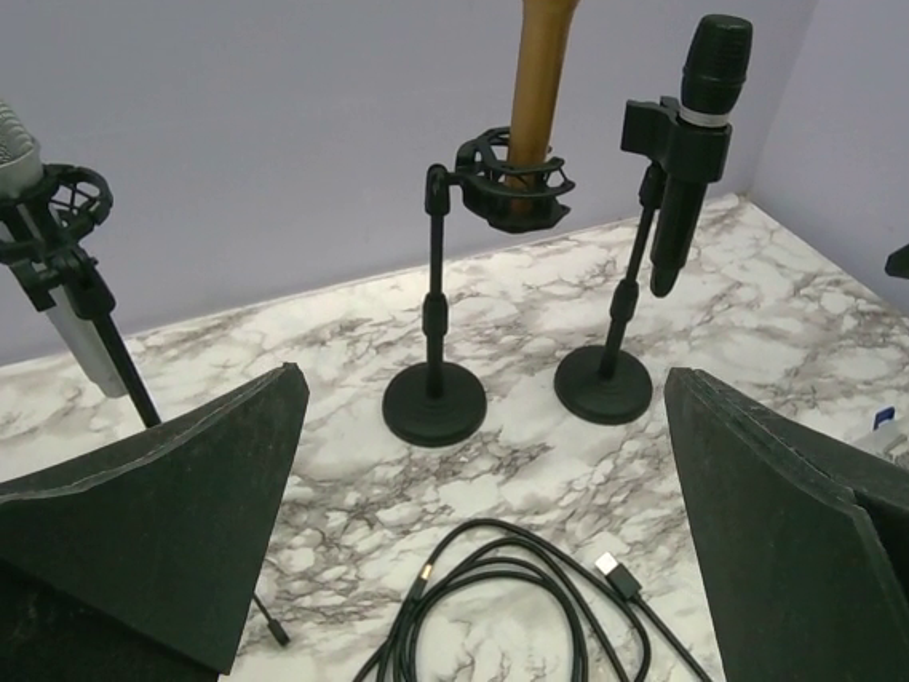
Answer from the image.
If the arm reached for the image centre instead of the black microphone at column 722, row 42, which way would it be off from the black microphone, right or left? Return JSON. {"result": "left"}
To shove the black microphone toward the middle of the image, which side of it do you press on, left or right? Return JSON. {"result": "right"}
